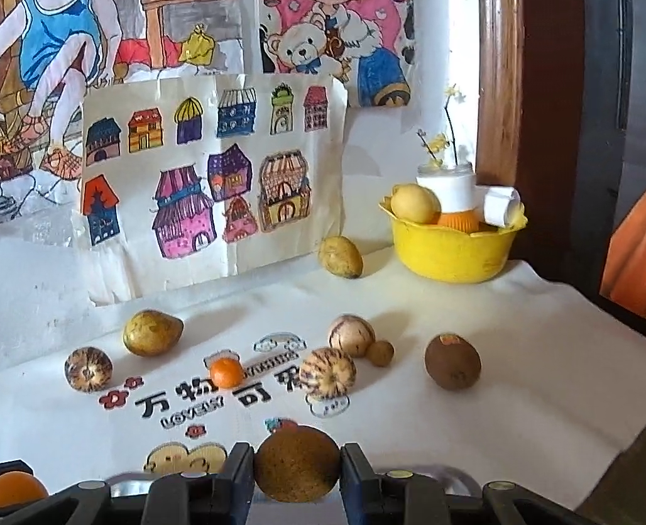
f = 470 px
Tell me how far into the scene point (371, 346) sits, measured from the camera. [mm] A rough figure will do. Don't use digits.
four hundred ninety-three millimetres

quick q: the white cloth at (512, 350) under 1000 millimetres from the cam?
yes

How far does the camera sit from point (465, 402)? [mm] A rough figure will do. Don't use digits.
four hundred thirty-four millimetres

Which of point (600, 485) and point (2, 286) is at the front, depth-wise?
point (600, 485)

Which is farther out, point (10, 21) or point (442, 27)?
point (442, 27)

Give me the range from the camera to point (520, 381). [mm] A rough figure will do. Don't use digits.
four hundred fifty-nine millimetres

